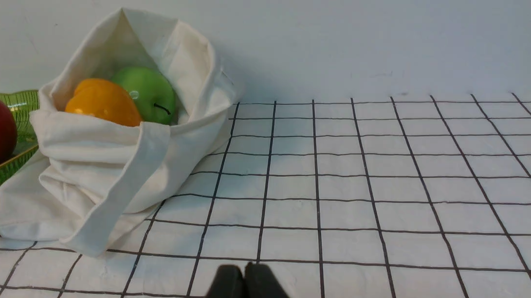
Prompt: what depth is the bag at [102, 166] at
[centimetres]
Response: About 37.7 cm.

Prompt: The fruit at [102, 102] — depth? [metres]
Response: Estimated at 0.395 m.

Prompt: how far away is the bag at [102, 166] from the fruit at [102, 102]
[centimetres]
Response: approx 6.0 cm

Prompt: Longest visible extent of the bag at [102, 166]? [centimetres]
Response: I make the bag at [102, 166] about 25.0 cm.

